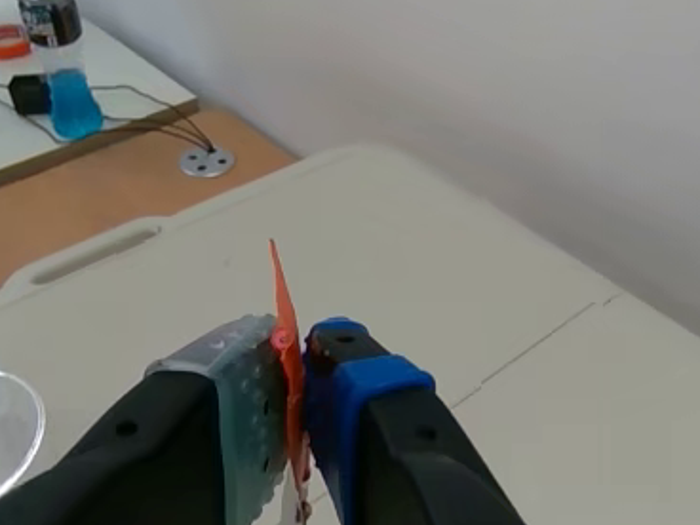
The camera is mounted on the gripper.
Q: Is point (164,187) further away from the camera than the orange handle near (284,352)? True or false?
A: true
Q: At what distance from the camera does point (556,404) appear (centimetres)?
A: The depth is 45.8 cm.
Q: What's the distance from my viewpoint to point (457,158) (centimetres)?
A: 81.3 cm, roughly.
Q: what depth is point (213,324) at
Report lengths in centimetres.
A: Depth: 50.4 cm.
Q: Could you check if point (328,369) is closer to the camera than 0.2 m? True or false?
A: true
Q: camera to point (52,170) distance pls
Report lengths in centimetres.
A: 101.5 cm.
